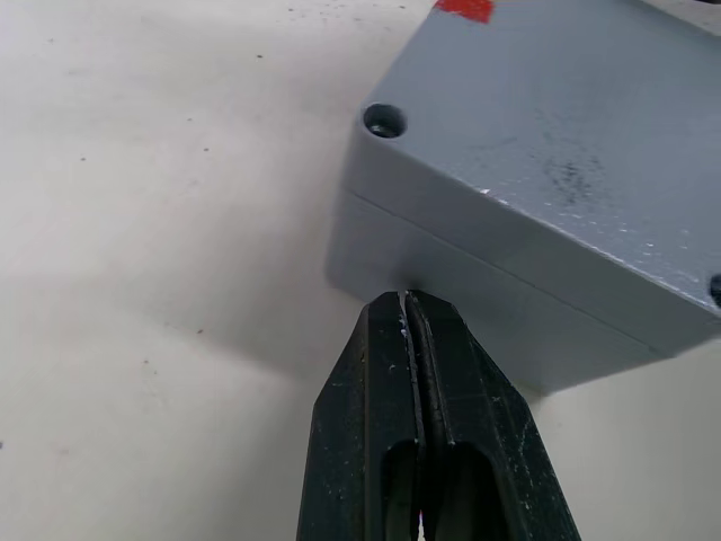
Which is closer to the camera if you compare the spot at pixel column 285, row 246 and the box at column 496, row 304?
Pretty sure it's the box at column 496, row 304.
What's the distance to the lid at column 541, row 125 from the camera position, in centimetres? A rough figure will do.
Maybe 8 centimetres.
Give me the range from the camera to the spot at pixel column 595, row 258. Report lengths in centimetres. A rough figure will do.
7 centimetres.
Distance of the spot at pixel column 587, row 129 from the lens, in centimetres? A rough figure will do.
The depth is 8 centimetres.
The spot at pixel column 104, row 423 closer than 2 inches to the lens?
No.
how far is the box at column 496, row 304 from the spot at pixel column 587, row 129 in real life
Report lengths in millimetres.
The distance is about 36 millimetres.
